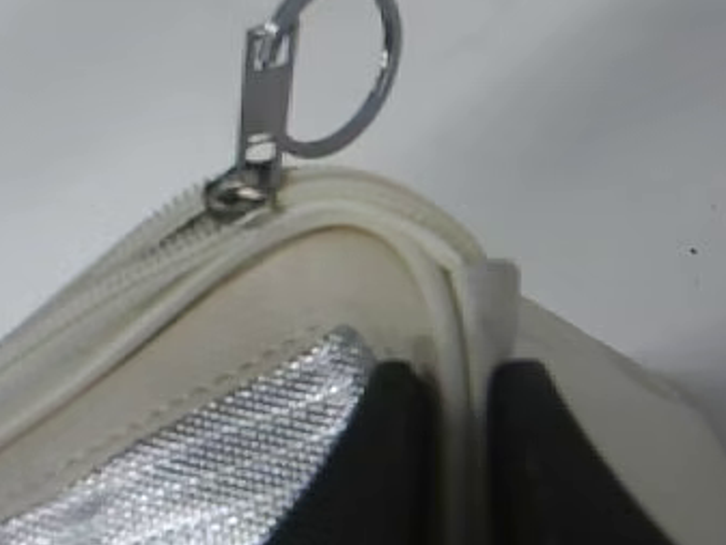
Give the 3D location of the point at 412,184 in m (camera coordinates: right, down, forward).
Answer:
(0.012, -0.022, 0.260)

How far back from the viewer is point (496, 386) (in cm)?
11.0

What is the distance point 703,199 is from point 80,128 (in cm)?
20.1

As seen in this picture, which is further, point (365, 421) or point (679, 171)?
point (679, 171)

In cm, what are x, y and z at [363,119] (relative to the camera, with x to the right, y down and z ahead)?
(0.0, -4.0, 27.4)

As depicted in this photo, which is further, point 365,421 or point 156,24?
point 156,24

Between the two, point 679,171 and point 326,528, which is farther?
point 679,171

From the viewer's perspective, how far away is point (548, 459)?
0.094 meters

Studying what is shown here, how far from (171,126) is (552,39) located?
122 millimetres

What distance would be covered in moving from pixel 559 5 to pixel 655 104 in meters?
0.039

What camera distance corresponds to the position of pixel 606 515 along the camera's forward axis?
0.085 meters

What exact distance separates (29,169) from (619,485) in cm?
29.0

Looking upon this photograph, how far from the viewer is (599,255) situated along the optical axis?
22.7 centimetres

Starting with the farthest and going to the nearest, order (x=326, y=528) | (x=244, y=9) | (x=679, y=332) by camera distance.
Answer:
(x=244, y=9), (x=679, y=332), (x=326, y=528)

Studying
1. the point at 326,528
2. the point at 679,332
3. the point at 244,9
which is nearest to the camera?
the point at 326,528

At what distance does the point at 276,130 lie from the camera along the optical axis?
0.292 m

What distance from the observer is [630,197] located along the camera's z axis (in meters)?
0.226

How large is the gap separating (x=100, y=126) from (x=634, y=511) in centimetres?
27.4

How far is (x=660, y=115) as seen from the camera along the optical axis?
0.745ft

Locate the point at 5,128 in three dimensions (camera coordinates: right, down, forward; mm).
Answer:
(-115, -47, 359)

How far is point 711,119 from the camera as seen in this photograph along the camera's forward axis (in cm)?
22.0

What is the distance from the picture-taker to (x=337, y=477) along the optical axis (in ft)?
0.309

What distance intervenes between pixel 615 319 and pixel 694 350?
0.061 ft
